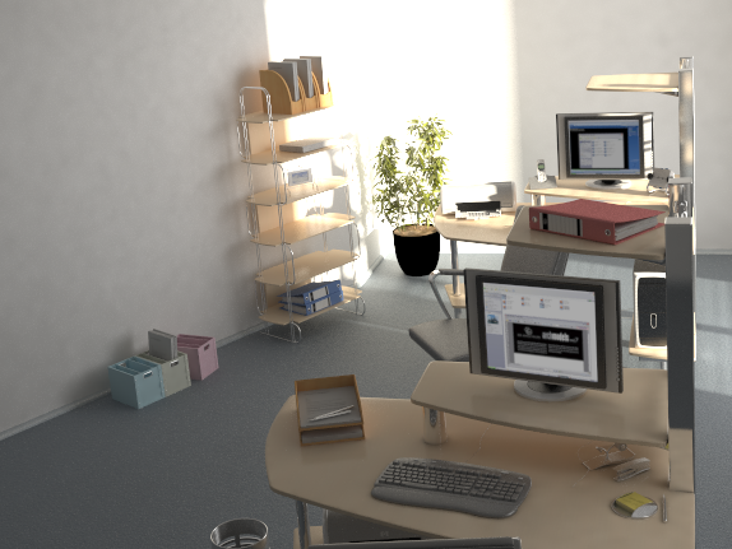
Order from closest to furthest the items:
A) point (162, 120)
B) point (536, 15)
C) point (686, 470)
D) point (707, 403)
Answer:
point (686, 470) → point (707, 403) → point (162, 120) → point (536, 15)

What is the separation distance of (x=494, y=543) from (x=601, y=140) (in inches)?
155

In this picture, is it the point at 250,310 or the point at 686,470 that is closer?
the point at 686,470

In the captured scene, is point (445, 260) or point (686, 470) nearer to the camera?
point (686, 470)

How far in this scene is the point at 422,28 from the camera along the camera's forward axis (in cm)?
793

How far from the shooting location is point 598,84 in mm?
6121

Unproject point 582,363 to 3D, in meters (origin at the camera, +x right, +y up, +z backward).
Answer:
(0.69, -0.28, -3.70)

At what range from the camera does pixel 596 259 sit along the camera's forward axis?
26.2ft

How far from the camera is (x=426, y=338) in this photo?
5.35 m

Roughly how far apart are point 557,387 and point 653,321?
7.58ft

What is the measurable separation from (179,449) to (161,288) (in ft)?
4.04

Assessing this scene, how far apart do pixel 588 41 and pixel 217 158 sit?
273 centimetres

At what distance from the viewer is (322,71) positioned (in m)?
6.76

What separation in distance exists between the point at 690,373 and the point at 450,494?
0.80 meters

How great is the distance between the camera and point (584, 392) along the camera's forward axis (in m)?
3.81

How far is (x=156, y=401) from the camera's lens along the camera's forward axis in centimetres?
622

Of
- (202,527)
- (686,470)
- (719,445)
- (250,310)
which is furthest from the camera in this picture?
(250,310)

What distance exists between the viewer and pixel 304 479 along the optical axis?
3.72 m

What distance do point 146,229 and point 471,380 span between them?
118 inches

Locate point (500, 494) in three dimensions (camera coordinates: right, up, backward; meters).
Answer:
(0.40, -0.66, -3.49)

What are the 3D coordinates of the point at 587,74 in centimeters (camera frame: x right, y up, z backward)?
(151, 137, -774)

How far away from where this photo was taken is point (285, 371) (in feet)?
21.3

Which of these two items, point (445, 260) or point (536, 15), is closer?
point (536, 15)
